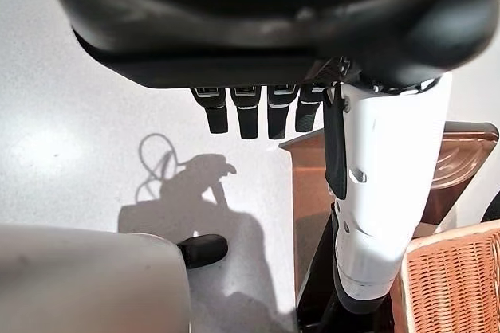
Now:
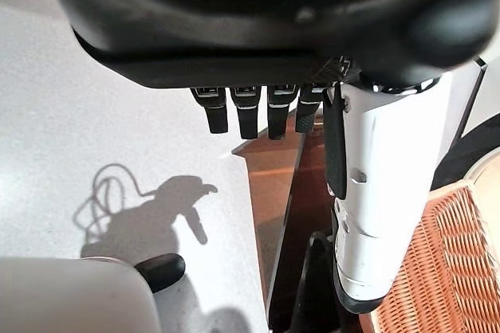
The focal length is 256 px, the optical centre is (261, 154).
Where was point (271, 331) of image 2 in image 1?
[299, 320]
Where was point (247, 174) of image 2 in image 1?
[291, 169]
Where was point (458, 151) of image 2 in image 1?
out of view
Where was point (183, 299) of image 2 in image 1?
[223, 276]
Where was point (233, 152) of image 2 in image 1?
[280, 146]
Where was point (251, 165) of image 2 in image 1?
[296, 160]
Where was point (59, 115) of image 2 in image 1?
[130, 97]
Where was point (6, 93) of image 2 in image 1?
[89, 74]
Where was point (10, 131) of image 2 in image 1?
[91, 108]
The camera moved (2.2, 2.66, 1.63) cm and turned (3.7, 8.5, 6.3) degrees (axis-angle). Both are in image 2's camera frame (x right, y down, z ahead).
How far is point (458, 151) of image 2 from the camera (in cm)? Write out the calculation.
Same point in image 1: out of view, so can't triangulate
Depth ≈ 52.9 cm
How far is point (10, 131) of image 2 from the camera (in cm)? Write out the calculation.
Same point in image 1: (91, 108)
Lens distortion: small
With the camera's turn undone = (91, 108) rotated by (-3.7, -8.5, -6.3) degrees = (28, 144)
Disparity in x = 28 - 10 = 18 px
Pixels from centre = 28 - 261 = -233 px
Depth = (focal length × move right - pixels from centre × move ahead) / disparity = (256 × 2.2 - (-233) × 1.63) / 18 = (563.2 - (-379.79)) / 18 = 942.99 / 18 = 52.4 cm
